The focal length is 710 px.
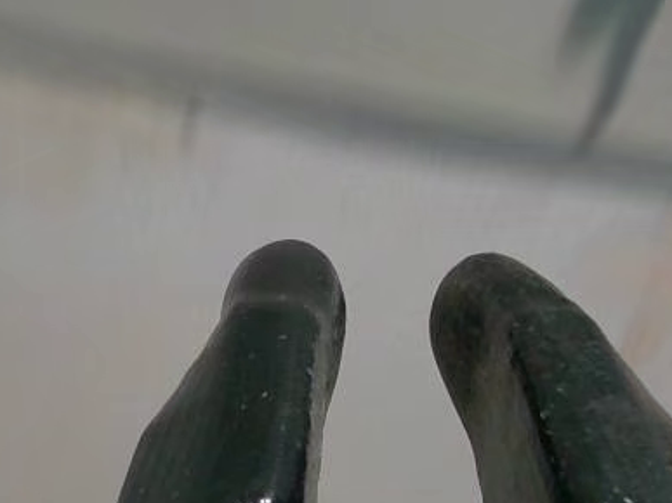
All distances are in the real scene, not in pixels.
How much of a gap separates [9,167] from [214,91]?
0.244ft

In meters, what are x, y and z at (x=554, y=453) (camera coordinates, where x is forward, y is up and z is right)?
(0.062, -0.018, 0.019)

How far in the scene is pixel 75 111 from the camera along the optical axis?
0.220m

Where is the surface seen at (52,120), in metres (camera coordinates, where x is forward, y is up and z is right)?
(0.221, 0.041, -0.089)

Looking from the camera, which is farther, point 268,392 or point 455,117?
point 455,117

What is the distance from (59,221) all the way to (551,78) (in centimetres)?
16.6

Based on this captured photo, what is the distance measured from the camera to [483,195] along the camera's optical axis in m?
0.230

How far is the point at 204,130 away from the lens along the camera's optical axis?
222 mm

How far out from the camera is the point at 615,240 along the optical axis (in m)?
0.238

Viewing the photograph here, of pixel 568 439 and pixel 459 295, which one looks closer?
pixel 568 439

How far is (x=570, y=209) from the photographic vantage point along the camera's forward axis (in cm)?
23.3

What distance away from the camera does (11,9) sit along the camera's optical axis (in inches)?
8.01

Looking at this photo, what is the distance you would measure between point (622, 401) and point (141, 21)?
0.596ft

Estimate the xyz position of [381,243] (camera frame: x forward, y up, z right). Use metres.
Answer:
(0.240, 0.003, 0.016)

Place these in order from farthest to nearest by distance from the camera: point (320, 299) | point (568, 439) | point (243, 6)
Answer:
point (243, 6)
point (320, 299)
point (568, 439)

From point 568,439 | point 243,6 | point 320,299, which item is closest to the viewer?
point 568,439

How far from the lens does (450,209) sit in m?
0.233

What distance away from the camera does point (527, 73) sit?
0.209 metres

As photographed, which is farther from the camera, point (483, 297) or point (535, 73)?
point (535, 73)

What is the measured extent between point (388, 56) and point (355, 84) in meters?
0.013

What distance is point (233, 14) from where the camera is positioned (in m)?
0.203

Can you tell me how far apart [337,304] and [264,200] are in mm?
145

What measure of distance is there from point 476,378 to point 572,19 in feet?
0.489
